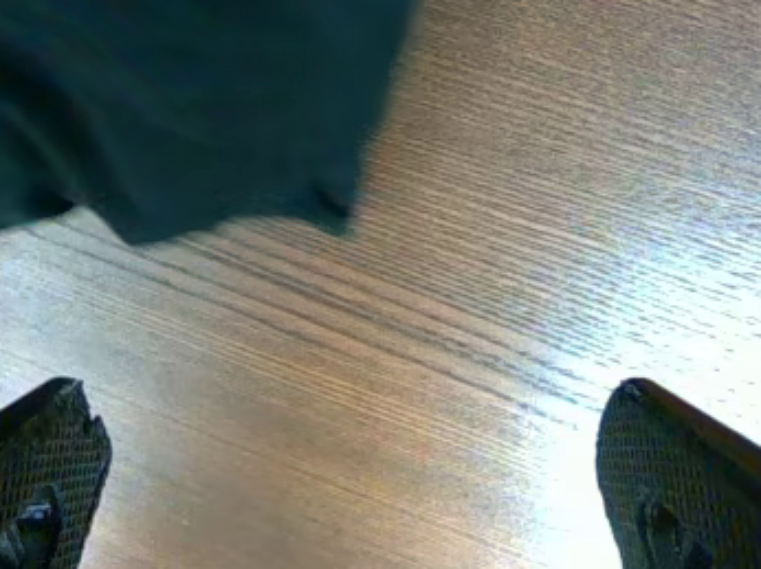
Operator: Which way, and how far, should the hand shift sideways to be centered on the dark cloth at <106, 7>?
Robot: 7.1 cm left.
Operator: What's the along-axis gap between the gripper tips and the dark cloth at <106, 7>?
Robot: About 14.3 cm.
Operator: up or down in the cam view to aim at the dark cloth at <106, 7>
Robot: Up.
